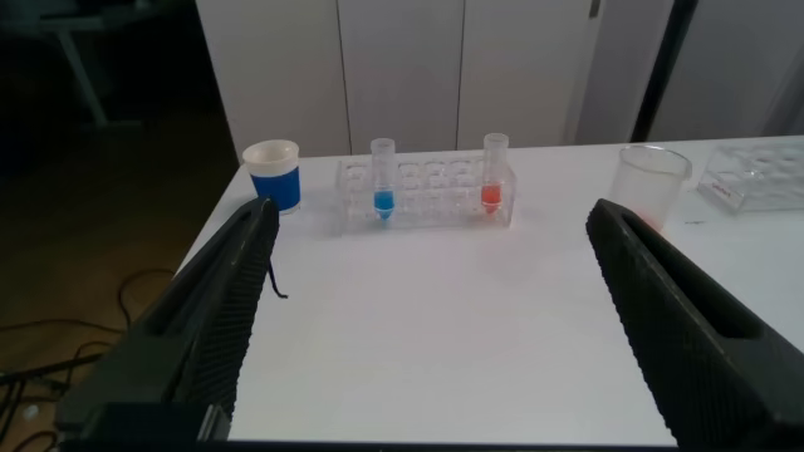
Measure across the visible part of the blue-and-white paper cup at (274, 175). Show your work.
True span ≈ 6.3 cm
Edges: (251, 177), (297, 175)
Span in pixels = √((297 − 251)² + (177 − 175)²) = 46 px
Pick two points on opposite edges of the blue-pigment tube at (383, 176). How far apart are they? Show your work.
True span ≈ 10.7 cm
Edges: (382, 138), (386, 218)
Span in pixels = √((386 − 382)² + (218 − 138)²) = 80 px
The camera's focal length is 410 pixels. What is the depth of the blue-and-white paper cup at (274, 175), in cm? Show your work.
Distance = focal length × true span / span in pixels = 410 × 6.3 / 46 = 56.2 cm
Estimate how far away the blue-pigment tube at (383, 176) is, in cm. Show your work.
Distance = focal length × true span / span in pixels = 410 × 10.7 / 80 = 54.8 cm
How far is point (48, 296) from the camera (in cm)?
158.4
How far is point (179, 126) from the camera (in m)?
2.970
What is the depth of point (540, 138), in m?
1.297
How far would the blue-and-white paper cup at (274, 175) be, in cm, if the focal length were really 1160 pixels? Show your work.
Distance = focal length × true span / span in pixels = 1160 × 6.3 / 46 = 158.9 cm
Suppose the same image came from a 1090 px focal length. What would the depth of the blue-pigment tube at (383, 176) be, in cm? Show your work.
Distance = focal length × true span / span in pixels = 1090 × 10.7 / 80 = 145.8 cm
